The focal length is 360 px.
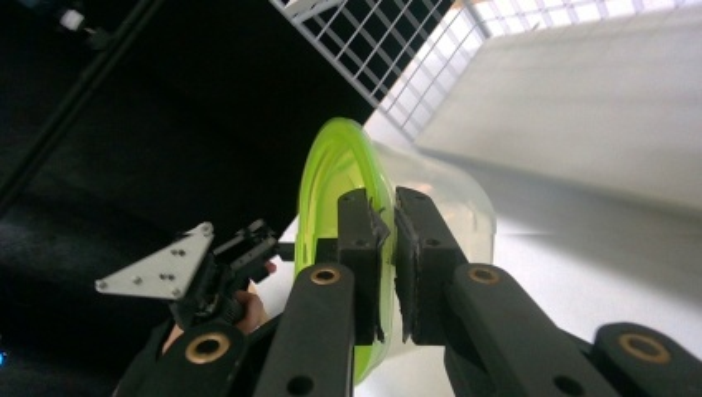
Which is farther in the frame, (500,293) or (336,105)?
(336,105)

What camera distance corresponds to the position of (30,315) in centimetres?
96.2

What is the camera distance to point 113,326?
3.507ft

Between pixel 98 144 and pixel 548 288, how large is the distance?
1.150 m

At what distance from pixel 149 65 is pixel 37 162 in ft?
1.258

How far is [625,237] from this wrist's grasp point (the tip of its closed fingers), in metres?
0.189

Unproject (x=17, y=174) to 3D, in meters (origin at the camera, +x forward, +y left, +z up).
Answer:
(0.903, 0.841, 0.060)

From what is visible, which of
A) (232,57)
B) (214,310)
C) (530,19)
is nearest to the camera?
(214,310)

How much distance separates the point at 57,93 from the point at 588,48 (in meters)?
1.147

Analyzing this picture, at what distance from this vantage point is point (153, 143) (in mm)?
1067

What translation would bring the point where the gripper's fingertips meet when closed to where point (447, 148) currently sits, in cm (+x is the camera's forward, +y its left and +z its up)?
(23.8, -8.6, 5.5)

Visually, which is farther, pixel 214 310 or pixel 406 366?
pixel 214 310

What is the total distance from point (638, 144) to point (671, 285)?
8.7cm

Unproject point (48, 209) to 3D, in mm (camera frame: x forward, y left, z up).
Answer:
(955, 806, -30)

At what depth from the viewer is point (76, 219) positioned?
991 millimetres

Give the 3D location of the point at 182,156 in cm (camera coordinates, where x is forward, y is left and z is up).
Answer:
(111.5, 52.0, 13.0)

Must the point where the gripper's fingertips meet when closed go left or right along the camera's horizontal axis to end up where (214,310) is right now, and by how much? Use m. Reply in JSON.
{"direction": "left", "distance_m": 0.127}

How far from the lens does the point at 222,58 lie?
1.082 metres

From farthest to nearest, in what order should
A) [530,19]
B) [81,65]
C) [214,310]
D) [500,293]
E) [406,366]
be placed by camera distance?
[81,65] > [530,19] > [214,310] > [406,366] > [500,293]

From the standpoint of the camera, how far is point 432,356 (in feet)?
0.869

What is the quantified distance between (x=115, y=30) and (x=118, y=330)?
853 millimetres

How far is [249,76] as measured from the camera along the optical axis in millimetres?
1130

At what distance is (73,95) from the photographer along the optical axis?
91.5 centimetres

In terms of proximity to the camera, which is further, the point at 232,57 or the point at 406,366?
the point at 232,57

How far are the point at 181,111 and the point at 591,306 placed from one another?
1144 mm

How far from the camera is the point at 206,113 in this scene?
1.121m

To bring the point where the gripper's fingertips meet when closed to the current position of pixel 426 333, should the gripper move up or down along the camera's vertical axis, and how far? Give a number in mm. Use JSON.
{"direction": "down", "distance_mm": 25}
